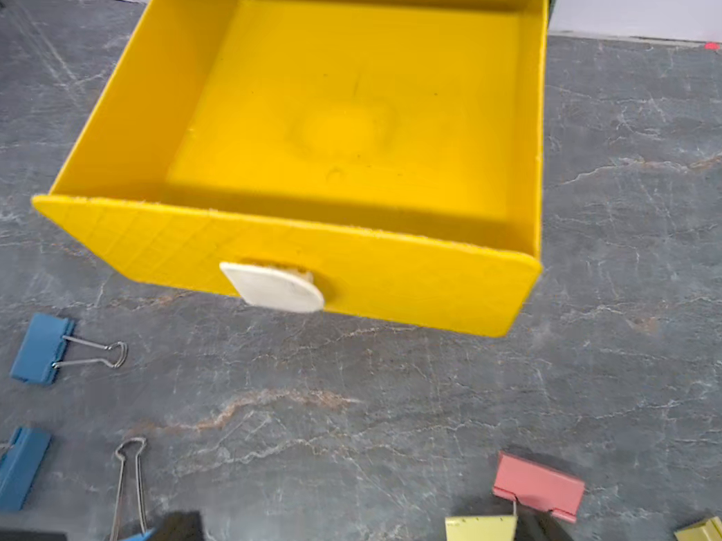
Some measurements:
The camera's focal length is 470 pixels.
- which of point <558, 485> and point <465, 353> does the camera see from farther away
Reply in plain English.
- Point <465, 353>, I'd say.
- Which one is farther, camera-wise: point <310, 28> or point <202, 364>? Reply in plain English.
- Point <202, 364> is farther.
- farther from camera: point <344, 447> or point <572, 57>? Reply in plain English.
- Point <572, 57>, by depth.
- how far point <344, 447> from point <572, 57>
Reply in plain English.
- Roughly 16.8 in.
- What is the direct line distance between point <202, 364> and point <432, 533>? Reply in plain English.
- 8.0 in or so.
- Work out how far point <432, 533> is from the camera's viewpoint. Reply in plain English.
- Point <432, 533> sits about 11.7 in away.
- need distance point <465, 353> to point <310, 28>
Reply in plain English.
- Around 9.2 in.
